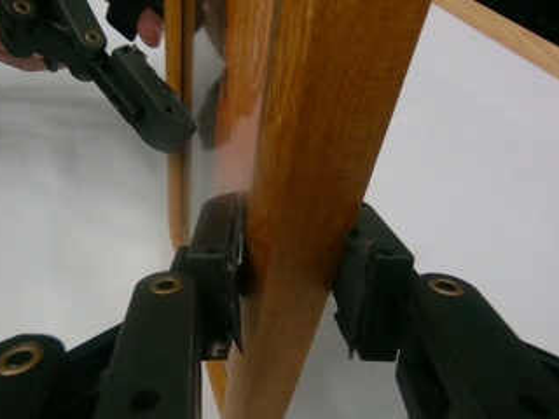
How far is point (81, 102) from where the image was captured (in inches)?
11.52

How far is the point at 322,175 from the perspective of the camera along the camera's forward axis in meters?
0.07

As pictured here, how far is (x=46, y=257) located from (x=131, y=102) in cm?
12.8

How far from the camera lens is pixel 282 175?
6.9 centimetres

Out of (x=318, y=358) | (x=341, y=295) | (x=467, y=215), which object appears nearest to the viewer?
(x=341, y=295)

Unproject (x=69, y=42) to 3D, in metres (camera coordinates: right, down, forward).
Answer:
(-0.075, -0.059, 0.127)

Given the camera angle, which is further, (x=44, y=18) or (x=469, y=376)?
(x=44, y=18)

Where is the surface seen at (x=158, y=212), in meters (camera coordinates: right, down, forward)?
(-0.077, 0.002, 0.236)

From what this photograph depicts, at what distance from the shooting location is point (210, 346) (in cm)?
7.6

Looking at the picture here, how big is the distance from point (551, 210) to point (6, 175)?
0.36m

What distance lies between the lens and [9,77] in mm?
306

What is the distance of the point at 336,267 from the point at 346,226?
0.45 inches

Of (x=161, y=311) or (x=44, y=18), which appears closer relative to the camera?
(x=161, y=311)

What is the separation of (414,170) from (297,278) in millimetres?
212

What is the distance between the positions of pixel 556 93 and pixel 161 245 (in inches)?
13.57

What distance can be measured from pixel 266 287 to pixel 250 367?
29 mm

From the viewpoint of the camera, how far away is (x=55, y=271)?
203 millimetres

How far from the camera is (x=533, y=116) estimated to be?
0.32 metres

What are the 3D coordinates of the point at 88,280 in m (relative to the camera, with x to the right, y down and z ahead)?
(-0.107, 0.040, 0.203)

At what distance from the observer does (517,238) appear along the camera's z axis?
0.790 ft

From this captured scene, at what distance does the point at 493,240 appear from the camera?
239 mm

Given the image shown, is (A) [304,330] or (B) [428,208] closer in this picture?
(A) [304,330]

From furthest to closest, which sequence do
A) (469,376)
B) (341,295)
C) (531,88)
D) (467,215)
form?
1. (531,88)
2. (467,215)
3. (341,295)
4. (469,376)
